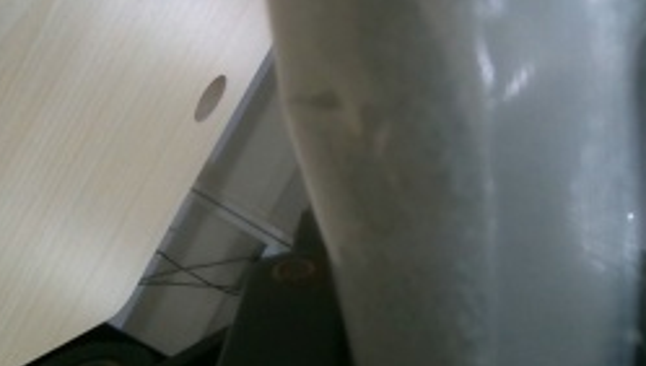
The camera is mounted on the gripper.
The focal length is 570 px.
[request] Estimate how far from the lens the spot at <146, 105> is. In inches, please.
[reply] 15.0 inches
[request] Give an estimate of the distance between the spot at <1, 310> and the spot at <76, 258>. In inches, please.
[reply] 2.3 inches
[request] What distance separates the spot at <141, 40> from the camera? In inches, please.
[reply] 13.2 inches
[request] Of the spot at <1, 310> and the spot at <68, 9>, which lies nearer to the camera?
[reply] the spot at <68, 9>
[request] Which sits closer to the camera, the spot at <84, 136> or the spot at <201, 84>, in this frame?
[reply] the spot at <84, 136>
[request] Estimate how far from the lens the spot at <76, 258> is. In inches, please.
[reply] 16.4 inches
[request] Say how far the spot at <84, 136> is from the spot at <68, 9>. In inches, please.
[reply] 3.6 inches
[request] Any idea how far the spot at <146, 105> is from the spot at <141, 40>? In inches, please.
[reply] 2.2 inches
